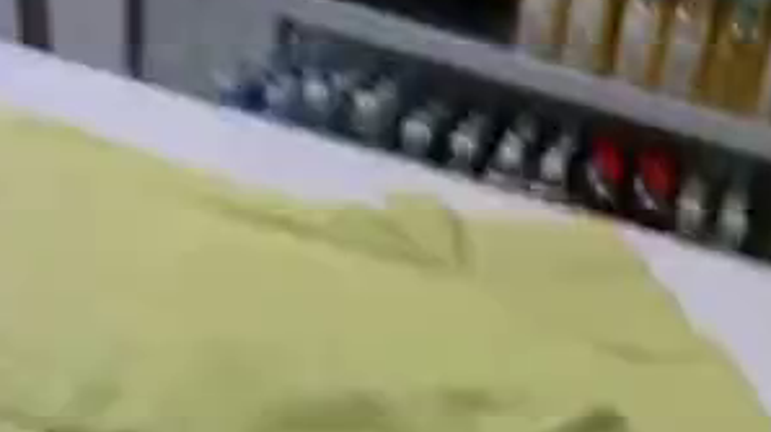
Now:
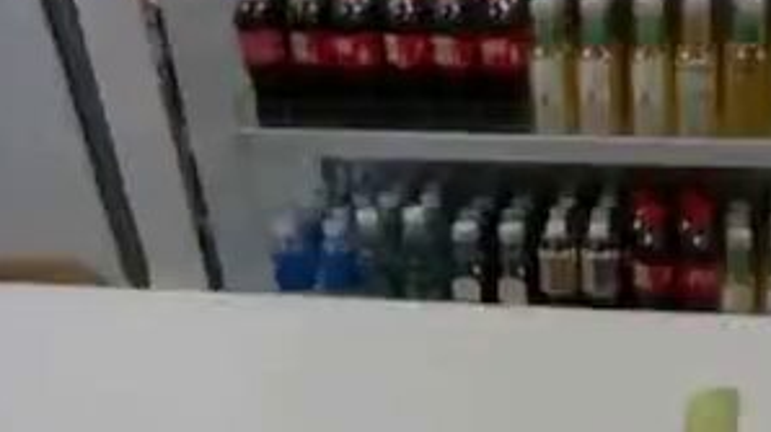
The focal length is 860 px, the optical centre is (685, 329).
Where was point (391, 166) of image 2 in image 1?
[352, 47]
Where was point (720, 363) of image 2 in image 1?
[677, 284]
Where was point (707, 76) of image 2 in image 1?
[698, 42]
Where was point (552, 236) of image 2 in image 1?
[504, 160]
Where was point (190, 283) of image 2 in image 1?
hidden
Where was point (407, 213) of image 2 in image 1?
[359, 99]
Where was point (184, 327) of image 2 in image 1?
[111, 109]
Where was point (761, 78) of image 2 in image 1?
[751, 59]
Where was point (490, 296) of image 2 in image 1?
hidden
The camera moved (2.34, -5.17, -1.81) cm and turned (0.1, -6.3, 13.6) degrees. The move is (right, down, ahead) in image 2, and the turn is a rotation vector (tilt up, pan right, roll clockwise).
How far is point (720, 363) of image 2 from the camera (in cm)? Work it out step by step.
Match in image 1: (677, 284)
Lens distortion: small
Corrected for the turn = (677, 284) rotated by (-0.1, 6.3, -13.6) degrees = (761, 277)
Parallax in y = 277 - 363 = -86 px
Pixels from centre = 277 - 329 = -52 px
Depth = (focal length * move down - pixels from centre * move ahead) / parallax = (860 * (-5.17) - (-52) * (-1.81)) / (-86) = (-4446.2 - 94.12) / (-86) = -4540.32 / (-86) = 52.8 cm
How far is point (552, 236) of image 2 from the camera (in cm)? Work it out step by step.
Match in image 1: (504, 160)
Lens distortion: small
Corrected for the turn = (504, 160) rotated by (-0.1, 6.3, -13.6) degrees = (567, 200)
Parallax in y = 200 - 236 = -36 px
Pixels from centre = 200 - 329 = -129 px
Depth = (focal length * move down - pixels from centre * move ahead) / parallax = (860 * (-5.17) - (-129) * (-1.81)) / (-36) = (-4446.2 - 233.49) / (-36) = -4679.69 / (-36) = 130.0 cm
